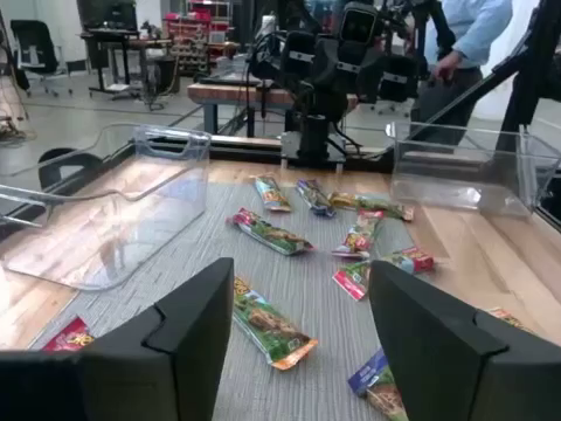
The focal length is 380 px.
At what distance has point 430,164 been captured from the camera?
59.6cm

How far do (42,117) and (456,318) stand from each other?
4.607 meters

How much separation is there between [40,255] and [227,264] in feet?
1.349

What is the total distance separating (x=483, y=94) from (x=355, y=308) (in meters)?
0.525

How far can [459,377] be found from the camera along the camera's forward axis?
67 mm

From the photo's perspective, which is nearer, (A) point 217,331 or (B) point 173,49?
(A) point 217,331

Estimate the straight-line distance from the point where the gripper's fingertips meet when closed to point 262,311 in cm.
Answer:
23.1

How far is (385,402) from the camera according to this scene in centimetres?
25.3

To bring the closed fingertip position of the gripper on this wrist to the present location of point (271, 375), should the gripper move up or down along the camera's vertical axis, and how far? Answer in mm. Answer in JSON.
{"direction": "down", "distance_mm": 106}

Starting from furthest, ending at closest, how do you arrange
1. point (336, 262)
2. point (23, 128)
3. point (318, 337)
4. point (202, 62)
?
point (202, 62)
point (23, 128)
point (336, 262)
point (318, 337)

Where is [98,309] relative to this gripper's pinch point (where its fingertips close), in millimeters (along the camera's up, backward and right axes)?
(-71, -234, -176)

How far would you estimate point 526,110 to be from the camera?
26.97 inches

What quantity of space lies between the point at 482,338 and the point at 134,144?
0.802m

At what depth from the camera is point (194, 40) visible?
13.359 ft

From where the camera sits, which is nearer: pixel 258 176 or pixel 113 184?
pixel 113 184

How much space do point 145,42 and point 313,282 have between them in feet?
14.605

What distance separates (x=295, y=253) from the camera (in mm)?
451

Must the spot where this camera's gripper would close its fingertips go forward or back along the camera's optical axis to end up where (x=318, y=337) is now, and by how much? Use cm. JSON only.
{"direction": "forward", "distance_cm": 21.8}

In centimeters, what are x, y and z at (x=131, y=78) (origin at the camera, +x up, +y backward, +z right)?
(157.7, -450.5, -179.0)

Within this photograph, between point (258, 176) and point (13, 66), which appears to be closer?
point (258, 176)

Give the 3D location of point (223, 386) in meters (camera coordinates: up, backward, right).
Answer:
(-0.130, -0.276, -0.042)

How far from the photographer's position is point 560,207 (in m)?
0.765

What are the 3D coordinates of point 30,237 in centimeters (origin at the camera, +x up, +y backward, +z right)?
(-3.4, -45.2, -30.5)

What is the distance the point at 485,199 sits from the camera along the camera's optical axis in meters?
0.596

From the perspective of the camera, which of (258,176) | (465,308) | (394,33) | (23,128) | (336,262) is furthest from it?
(23,128)

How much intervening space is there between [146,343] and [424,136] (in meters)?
0.732

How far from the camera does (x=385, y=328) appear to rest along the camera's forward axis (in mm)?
96
